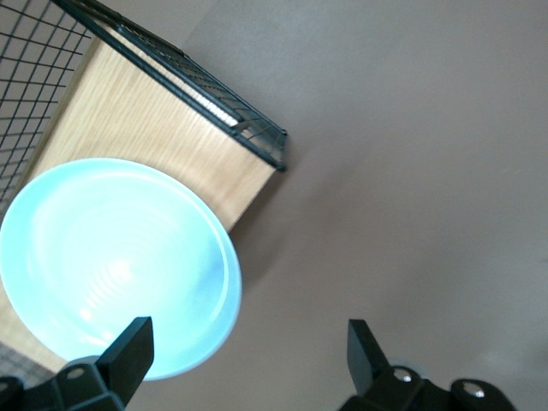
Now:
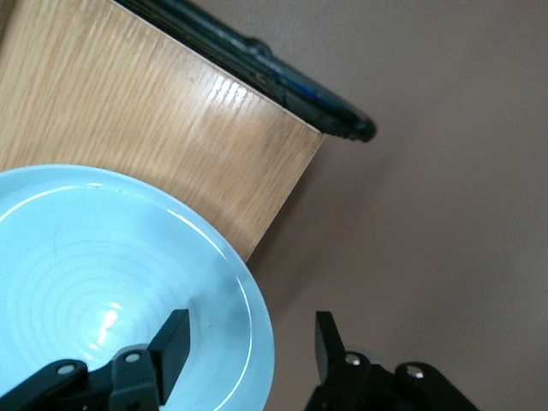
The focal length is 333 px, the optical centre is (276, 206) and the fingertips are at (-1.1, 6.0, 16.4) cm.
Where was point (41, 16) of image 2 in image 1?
[109, 62]
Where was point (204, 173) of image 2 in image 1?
[204, 171]
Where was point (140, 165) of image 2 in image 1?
[163, 162]
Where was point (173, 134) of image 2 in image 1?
[186, 144]
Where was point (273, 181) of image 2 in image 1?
[248, 182]
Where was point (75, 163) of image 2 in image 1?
[120, 157]
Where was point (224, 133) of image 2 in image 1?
[219, 149]
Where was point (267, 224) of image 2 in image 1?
[243, 209]
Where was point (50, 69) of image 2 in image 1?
[111, 95]
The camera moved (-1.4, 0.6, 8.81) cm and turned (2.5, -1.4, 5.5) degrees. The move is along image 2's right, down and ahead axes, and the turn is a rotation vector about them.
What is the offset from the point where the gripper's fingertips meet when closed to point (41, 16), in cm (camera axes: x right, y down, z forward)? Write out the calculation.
Same point in image 1: (109, 62)
Lens distortion: small
Without the rotation = (109, 62) rotated by (-2.5, 1.4, -5.5) degrees = (110, 96)
Parallax in y = 96 - 16 = 80 px
Pixels from centre = 96 - 206 = -110 px
Depth = (focal length · move down - pixels from centre · move ahead) / parallax = (333 · 0.6 - (-110) · 8.81) / 80 = (199.8 - (-969.1)) / 80 = 1168.9 / 80 = 14.6 cm
Right of the camera = (x - centre x) · depth / focal length = (41 - 276) · 14.6 / 333 = -10.3 cm
Down from the camera = (y - centre y) · depth / focal length = (16 - 206) · 14.6 / 333 = -8.3 cm
From the fingertips = (right, down, depth) - fingertips = (-10.3, -8.3, 14.6) - (-1.1, 6.0, 16.4) = (-9.2, -14.3, -1.8) cm
Is that point where the fingertips would close? no
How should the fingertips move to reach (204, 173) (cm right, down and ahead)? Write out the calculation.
Same point in image 1: (204, 171)
Lens distortion: small
Without the rotation = (204, 171) rotated by (-2.5, 1.4, -5.5) degrees = (210, 192)
Parallax in y = 192 - 173 = 19 px
Pixels from centre = 192 - 206 = -14 px
Depth = (focal length · move down - pixels from centre · move ahead) / parallax = (333 · 0.6 - (-14) · 8.81) / 19 = (199.8 - (-123.34)) / 19 = 323.14 / 19 = 17.0 cm
Right of the camera = (x - centre x) · depth / focal length = (204 - 276) · 17.0 / 333 = -3.7 cm
Down from the camera = (y - centre y) · depth / focal length = (173 - 206) · 17.0 / 333 = -1.7 cm
From the fingertips = (right, down, depth) - fingertips = (-3.7, -1.7, 17.0) - (-1.1, 6.0, 16.4) = (-2.6, -7.7, 0.6) cm
Is that point where the fingertips would close? no
